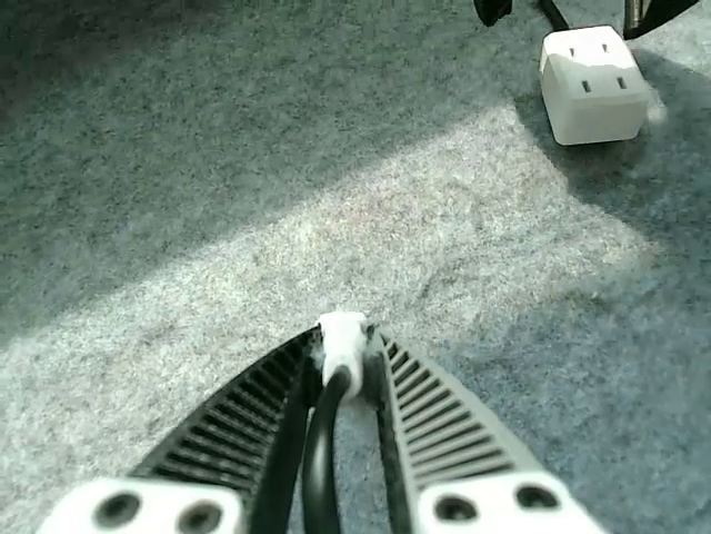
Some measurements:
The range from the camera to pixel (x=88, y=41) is 27 centimeters.
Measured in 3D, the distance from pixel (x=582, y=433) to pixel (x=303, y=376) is 9 centimeters.
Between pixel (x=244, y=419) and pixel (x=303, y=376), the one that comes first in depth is pixel (x=244, y=419).
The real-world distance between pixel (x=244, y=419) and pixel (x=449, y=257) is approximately 11 centimeters.
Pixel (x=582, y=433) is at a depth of 16 centimeters.
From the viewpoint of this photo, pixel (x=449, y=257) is 19 centimeters away.
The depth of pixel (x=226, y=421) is 9 centimeters.
